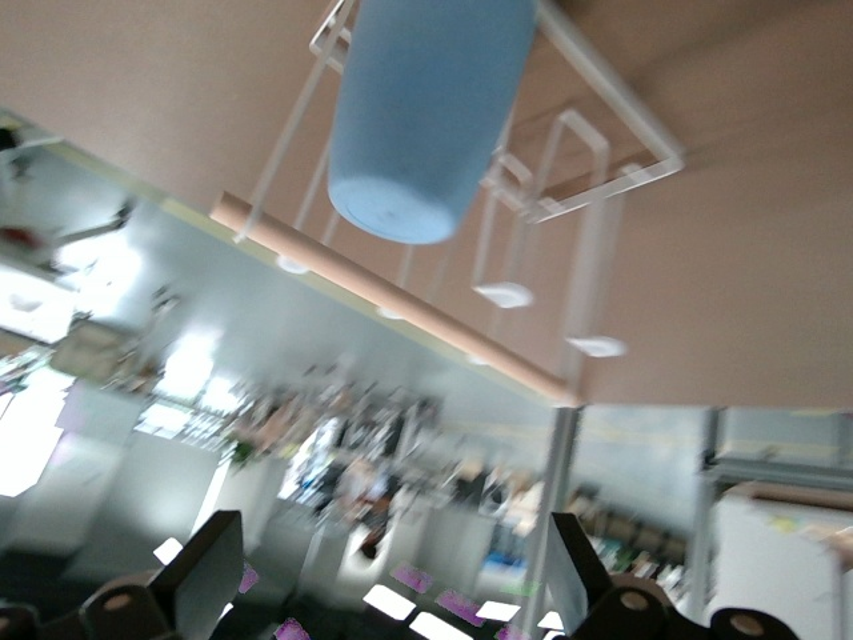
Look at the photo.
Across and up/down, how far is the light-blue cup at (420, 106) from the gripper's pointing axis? right by 0.6 centimetres, up by 14.7 centimetres
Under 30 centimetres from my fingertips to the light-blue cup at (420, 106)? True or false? true
